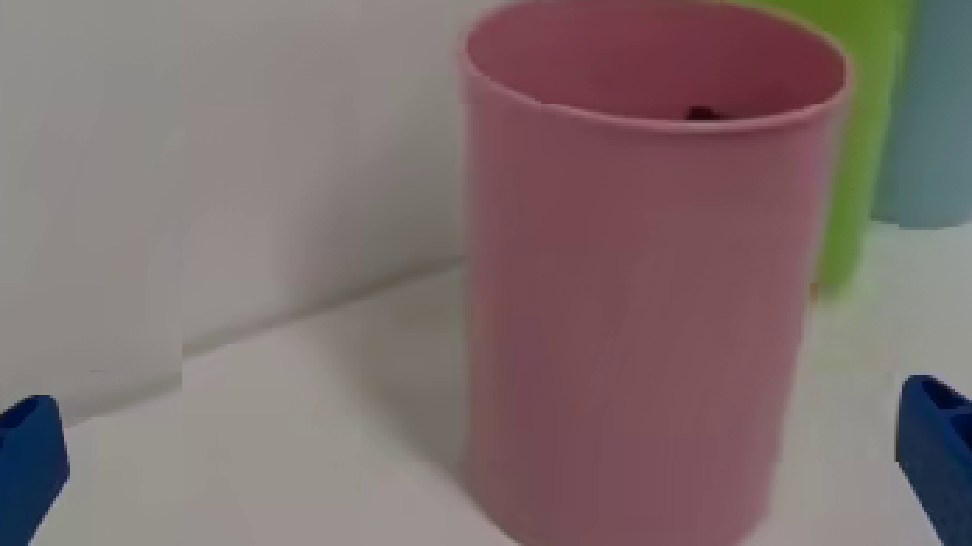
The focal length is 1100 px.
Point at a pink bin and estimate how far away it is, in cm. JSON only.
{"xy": [637, 317], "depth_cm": 43.2}
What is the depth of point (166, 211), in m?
0.592
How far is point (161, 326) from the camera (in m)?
0.615
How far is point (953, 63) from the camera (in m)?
0.719
